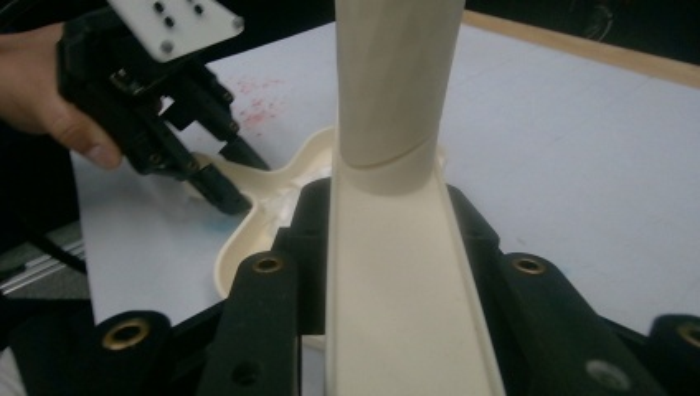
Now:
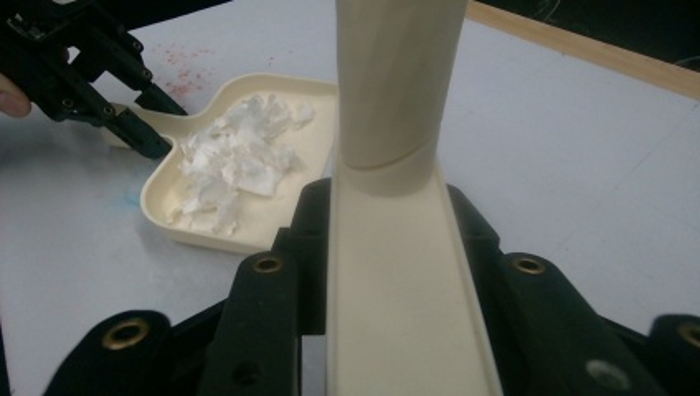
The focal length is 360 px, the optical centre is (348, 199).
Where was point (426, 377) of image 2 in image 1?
moved
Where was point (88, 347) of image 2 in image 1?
on the gripper
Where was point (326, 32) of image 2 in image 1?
hidden
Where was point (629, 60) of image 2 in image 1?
out of view
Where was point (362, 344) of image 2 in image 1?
moved
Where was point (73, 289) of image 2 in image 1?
hidden
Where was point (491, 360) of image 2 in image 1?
on the gripper
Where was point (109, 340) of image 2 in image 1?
on the gripper
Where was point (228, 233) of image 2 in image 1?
hidden
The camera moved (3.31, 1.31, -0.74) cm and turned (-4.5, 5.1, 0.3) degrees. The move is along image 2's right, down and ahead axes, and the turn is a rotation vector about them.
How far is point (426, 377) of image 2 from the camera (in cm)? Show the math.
In image 1: it moved, so can't triangulate
Depth by eye ~ 6.0 cm
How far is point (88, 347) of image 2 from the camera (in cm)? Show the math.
In image 1: it moves with the camera, so can't triangulate
Depth by eye ~ 5.6 cm
